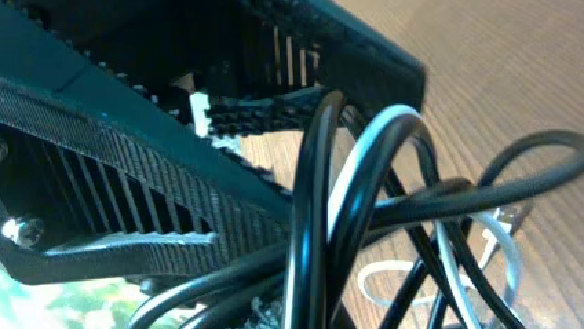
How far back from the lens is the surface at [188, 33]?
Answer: 13.4 cm
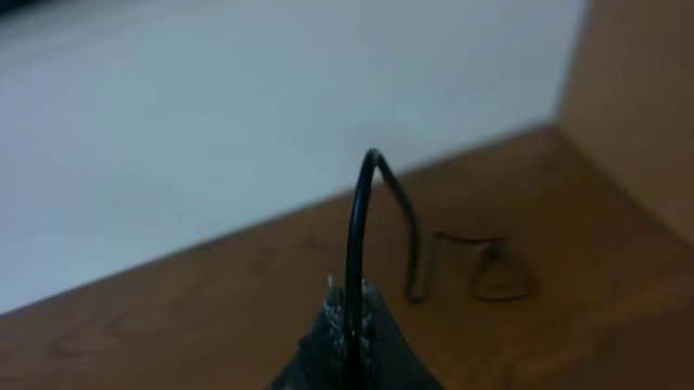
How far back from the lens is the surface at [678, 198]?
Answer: 43.2 cm
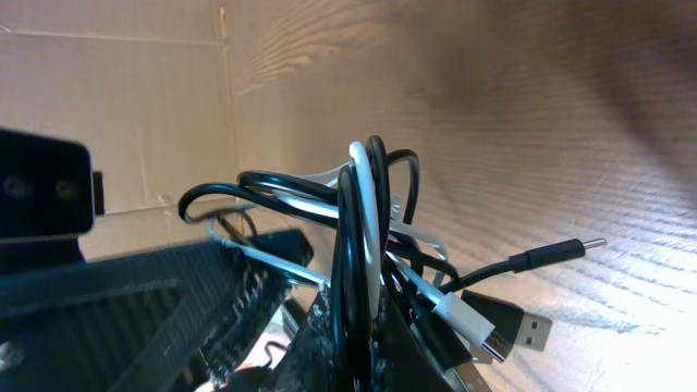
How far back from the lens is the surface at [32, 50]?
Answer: 70.0 cm
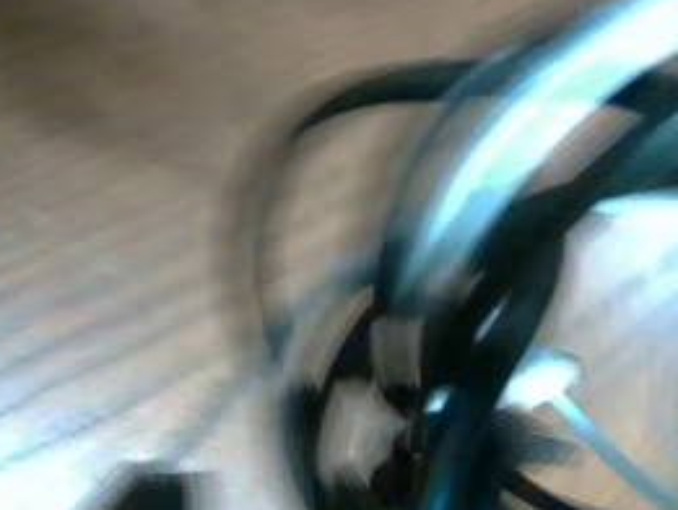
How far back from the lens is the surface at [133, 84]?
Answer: 20.4 cm
